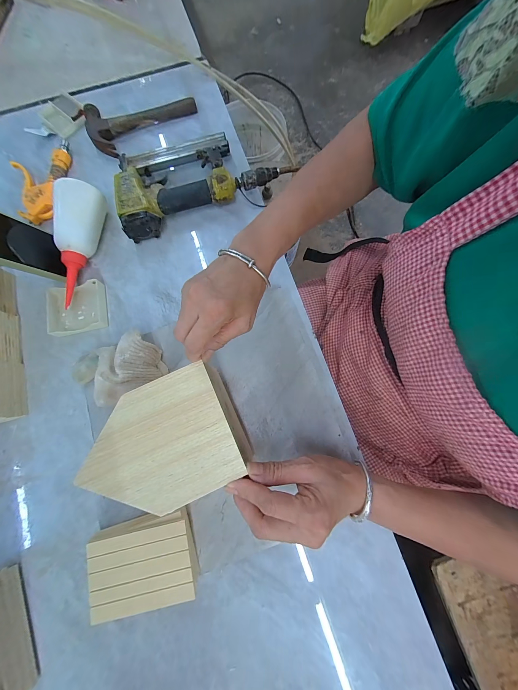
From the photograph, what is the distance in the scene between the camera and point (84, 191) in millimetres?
356

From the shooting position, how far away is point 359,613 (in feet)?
0.911

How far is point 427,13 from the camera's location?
4.281ft

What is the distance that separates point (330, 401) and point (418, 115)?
29.2cm

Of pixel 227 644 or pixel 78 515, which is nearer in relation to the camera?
pixel 227 644

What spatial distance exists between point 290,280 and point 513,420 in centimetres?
27.9

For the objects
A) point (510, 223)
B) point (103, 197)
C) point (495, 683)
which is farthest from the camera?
point (495, 683)

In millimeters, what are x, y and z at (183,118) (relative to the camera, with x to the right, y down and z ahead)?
(-135, -404, 444)

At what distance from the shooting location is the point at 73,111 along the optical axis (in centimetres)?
43.9

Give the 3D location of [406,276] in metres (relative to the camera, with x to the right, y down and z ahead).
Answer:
(0.136, -0.064, 0.229)

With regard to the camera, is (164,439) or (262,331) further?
(262,331)

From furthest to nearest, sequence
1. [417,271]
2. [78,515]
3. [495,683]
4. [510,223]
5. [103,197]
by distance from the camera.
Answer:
[495,683] > [103,197] > [78,515] > [417,271] > [510,223]

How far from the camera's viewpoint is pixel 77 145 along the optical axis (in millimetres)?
438

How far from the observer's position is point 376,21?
48.54 inches

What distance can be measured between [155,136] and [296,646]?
0.754 meters

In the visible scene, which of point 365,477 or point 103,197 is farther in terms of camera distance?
point 103,197

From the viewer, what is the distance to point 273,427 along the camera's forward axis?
31.7 cm

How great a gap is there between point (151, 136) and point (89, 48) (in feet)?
0.855

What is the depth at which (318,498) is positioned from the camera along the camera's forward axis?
0.693 ft

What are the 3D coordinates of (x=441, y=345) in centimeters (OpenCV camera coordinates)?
(14.9, 0.0, 20.4)

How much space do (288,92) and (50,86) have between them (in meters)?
1.327

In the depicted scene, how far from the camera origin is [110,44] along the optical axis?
494mm

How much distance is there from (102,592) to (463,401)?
392mm
